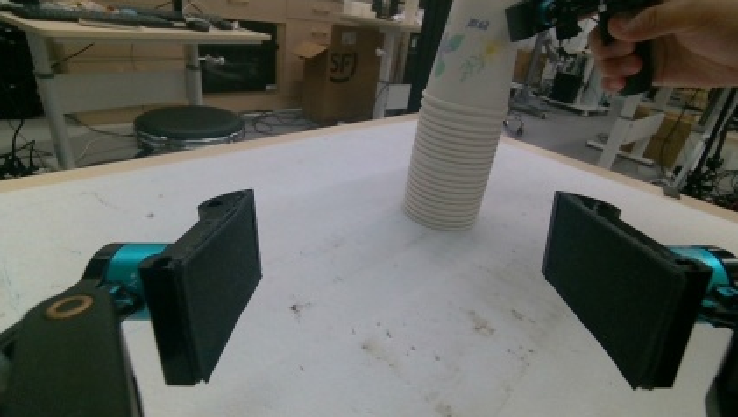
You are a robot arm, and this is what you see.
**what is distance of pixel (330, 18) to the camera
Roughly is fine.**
Roughly 279 cm

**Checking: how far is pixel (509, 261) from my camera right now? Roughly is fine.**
Roughly 31 cm

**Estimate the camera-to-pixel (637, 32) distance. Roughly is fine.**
Roughly 26 cm

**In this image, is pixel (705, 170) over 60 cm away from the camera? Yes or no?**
Yes

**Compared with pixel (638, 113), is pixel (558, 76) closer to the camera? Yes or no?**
No

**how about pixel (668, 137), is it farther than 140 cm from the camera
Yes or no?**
Yes

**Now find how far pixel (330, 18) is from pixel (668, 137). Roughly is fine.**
Roughly 266 cm

